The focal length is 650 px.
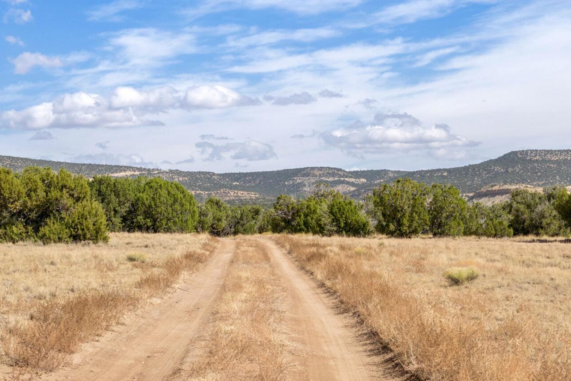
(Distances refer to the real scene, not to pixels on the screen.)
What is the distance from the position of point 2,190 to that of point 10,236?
342 cm

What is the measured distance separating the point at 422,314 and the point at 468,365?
471 centimetres

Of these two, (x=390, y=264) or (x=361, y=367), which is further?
(x=390, y=264)

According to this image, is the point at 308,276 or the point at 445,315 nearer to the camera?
the point at 445,315

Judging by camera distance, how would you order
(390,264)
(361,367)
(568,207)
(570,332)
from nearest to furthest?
(361,367)
(570,332)
(390,264)
(568,207)

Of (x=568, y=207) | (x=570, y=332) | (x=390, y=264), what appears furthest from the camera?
(x=568, y=207)

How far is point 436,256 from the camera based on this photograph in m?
39.4

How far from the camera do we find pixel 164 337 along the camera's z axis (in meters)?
14.8

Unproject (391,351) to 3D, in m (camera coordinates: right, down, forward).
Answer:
(2.15, 3.34, 13.47)

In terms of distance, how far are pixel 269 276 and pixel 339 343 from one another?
13.7 m

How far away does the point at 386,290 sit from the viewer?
20079mm

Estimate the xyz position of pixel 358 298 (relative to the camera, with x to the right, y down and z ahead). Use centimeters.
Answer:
(218, 330, 1975)

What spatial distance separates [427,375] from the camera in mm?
11030

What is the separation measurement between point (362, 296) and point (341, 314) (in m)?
1.24

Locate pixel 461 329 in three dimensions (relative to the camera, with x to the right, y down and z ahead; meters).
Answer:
(3.51, 2.81, 13.26)

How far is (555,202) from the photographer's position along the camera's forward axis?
235 ft

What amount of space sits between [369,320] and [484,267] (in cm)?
1904

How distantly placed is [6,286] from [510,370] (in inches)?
655

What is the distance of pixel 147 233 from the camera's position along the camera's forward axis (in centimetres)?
7269

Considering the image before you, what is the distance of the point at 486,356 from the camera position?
10693 mm

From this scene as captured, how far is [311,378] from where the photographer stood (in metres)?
11.5

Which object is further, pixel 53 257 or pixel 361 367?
pixel 53 257

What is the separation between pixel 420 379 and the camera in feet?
36.3
